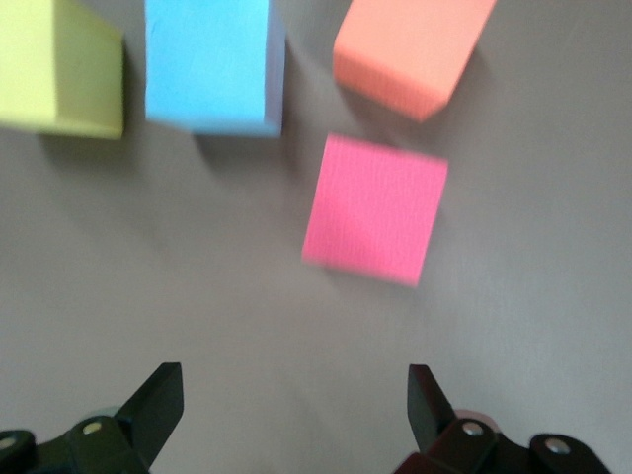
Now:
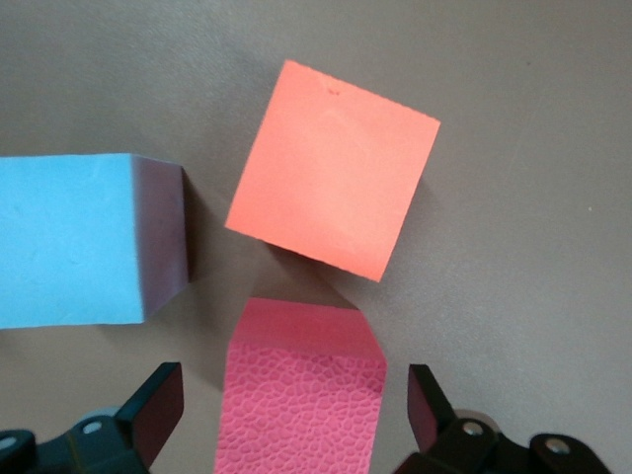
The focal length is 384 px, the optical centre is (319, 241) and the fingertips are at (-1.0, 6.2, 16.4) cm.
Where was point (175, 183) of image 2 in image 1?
[282, 42]
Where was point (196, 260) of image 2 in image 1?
[288, 116]
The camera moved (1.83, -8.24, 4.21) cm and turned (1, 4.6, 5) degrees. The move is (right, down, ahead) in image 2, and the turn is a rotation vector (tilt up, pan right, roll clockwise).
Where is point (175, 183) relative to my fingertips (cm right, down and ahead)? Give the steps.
Same point in image 1: (282, 42)
Lens distortion: small
Without the rotation = (282, 42) rotated by (-1, -4.6, -5) degrees = (234, 53)
Shift in y = 53 − 183 = -130 px
Pixels from centre = 53 − 241 = -188 px
Depth = (focal length × move down − pixels from centre × move ahead) / shift = (384 × (-8.24) − (-188) × 4.21) / (-130) = (-3164.16 − (-791.48)) / (-130) = -2372.68 / (-130) = 18.3 cm
Right of the camera = (x − centre x) × depth / focal length = (175 − 319) × 18.3 / 384 = -6.9 cm
Down from the camera = (y − centre y) × depth / focal length = (183 − 241) × 18.3 / 384 = -2.8 cm
From the fingertips = (right, down, depth) − fingertips = (-6.9, -2.8, 18.3) − (-1.0, 6.2, 16.4) = (-5.9, -9.0, 1.9) cm
Between the fingers? no
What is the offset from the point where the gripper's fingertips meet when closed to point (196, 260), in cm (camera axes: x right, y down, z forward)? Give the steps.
Same point in image 1: (288, 116)
Lens distortion: small
Without the rotation = (288, 116) rotated by (-1, -4.6, -5) degrees = (246, 127)
Shift in y = 127 − 260 = -133 px
Pixels from centre = 127 − 241 = -114 px
Depth = (focal length × move down − pixels from centre × move ahead) / shift = (384 × (-8.24) − (-114) × 4.21) / (-133) = (-3164.16 − (-479.94)) / (-133) = -2684.22 / (-133) = 20.2 cm
Right of the camera = (x − centre x) × depth / focal length = (196 − 319) × 20.2 / 384 = -6.5 cm
Down from the camera = (y − centre y) × depth / focal length = (260 − 241) × 20.2 / 384 = 1.0 cm
From the fingertips = (right, down, depth) − fingertips = (-6.5, 1.0, 20.2) − (-1.0, 6.2, 16.4) = (-5.5, -5.2, 3.8) cm
Between the fingers? no
